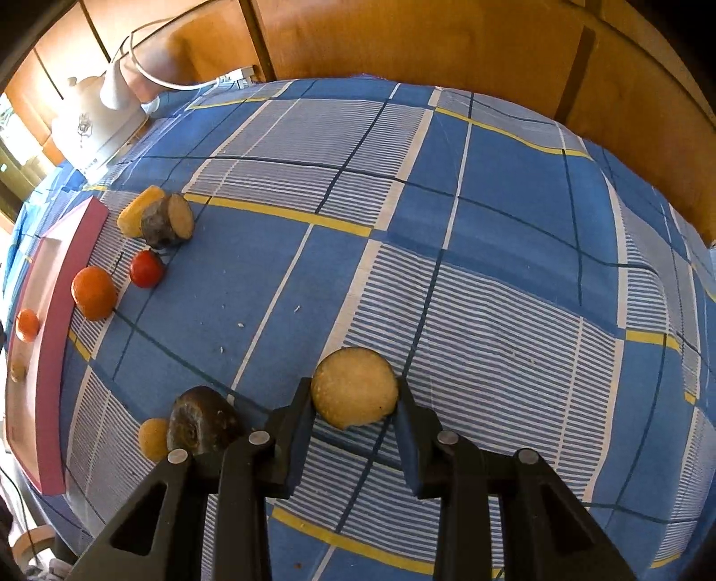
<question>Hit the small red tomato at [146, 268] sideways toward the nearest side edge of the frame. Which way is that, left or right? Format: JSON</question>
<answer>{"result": "left"}</answer>
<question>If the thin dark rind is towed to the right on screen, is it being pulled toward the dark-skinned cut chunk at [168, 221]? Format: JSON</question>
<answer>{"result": "no"}</answer>
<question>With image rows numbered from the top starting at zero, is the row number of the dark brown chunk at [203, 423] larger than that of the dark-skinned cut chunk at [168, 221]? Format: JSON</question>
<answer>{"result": "yes"}</answer>
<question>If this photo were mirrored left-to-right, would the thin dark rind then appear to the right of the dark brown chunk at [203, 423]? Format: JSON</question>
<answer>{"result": "no"}</answer>
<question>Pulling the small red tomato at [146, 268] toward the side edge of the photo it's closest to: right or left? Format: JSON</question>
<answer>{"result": "left"}</answer>
